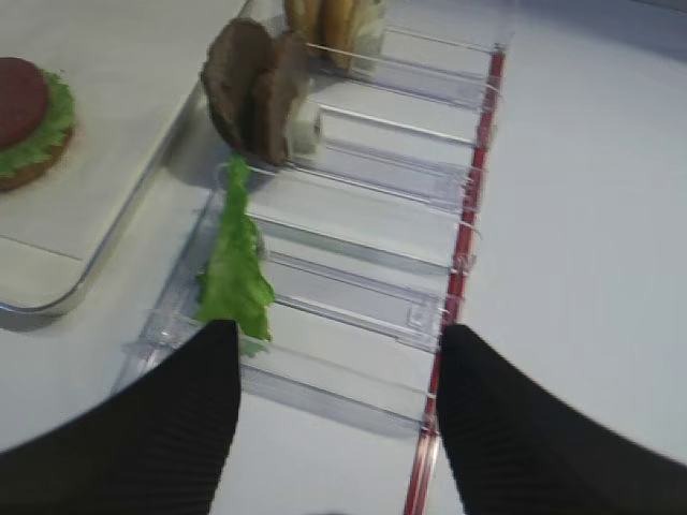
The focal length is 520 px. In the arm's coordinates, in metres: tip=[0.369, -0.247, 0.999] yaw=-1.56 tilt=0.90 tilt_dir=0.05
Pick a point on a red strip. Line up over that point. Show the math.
Red strip: pixel (427, 442)
Going straight down, the gripper lands at: (359, 464)
Offset right in the image ≈ 0.040 m
Offset up in the image ≈ 0.012 m
Image right, in the arm's axes = (cos(yaw), sin(yaw)) = (cos(-1.56), sin(-1.56)) = (0.011, -1.000)
Image up, in the arm's axes = (-sin(yaw), cos(yaw)) = (1.000, 0.011)
Move = offset right * image right + offset up * image up = 0.040 * (0.011, -1.000) + 0.012 * (1.000, 0.011) = (0.012, -0.040) m
Target = tip + move = (0.369, -0.247) + (0.012, -0.040) = (0.381, -0.287) m
Distance to move = sqrt(0.012^2 + (-0.040)^2) = 0.042 m
Lined up before moving (within 0.02 m)? 0.042 >= 0.02, so no
